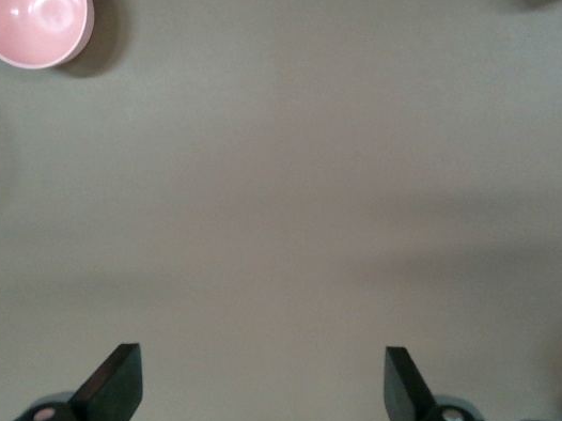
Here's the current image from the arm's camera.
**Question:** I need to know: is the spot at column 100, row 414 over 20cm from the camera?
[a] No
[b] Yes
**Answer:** [a]

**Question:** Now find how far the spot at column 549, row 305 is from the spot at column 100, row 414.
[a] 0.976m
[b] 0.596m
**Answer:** [b]

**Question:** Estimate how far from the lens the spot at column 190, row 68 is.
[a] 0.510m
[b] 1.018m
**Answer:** [a]

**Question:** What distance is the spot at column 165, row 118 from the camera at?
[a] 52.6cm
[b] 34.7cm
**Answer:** [a]

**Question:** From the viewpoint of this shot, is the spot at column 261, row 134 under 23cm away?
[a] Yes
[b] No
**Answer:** [b]

